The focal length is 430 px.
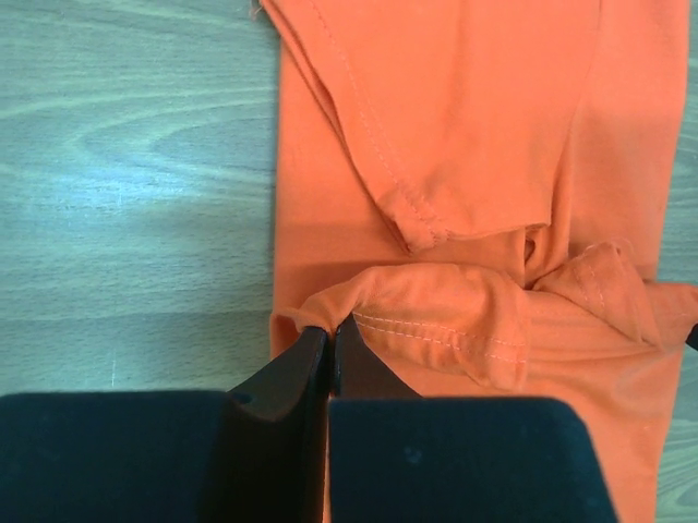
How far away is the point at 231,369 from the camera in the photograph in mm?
180

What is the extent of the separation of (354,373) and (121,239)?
11.9 centimetres

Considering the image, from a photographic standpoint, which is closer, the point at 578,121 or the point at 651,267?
the point at 578,121

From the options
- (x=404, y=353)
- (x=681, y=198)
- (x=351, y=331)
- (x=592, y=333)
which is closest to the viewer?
(x=351, y=331)

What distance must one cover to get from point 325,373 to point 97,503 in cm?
6.2

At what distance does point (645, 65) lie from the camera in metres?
0.205

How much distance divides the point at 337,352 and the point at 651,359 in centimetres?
18.5

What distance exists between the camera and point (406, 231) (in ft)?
0.560

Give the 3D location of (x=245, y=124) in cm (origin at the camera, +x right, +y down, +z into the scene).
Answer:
(-4.2, -5.7, 17.0)

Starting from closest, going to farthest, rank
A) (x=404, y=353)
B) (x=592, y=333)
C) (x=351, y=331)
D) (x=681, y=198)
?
1. (x=351, y=331)
2. (x=404, y=353)
3. (x=592, y=333)
4. (x=681, y=198)

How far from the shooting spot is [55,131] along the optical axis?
151 mm

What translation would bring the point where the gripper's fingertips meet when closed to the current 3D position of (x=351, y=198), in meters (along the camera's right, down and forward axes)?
(0.006, -0.044, 0.025)

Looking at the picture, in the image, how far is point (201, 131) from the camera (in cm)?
16.5

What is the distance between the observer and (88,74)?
0.152 metres

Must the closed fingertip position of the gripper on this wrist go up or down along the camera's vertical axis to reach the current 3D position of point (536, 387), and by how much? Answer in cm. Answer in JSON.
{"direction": "down", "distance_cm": 3.9}

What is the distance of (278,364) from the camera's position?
0.310 ft

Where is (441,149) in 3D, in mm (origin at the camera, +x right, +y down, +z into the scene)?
(37, -49, 178)

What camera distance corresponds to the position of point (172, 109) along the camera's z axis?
0.161 meters

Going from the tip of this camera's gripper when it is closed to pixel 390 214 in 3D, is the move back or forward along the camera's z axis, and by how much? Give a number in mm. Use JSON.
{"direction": "forward", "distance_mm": 22}

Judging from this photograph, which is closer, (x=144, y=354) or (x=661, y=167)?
(x=144, y=354)

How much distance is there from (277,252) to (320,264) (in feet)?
0.058

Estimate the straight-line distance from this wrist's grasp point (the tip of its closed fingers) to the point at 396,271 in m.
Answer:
0.029

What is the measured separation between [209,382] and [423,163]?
127mm

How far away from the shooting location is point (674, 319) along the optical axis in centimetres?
20.0

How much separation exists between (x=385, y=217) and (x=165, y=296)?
9.4 cm

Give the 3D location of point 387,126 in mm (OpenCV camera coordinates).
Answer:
(14, -57, 173)

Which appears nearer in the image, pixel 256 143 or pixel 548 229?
pixel 256 143
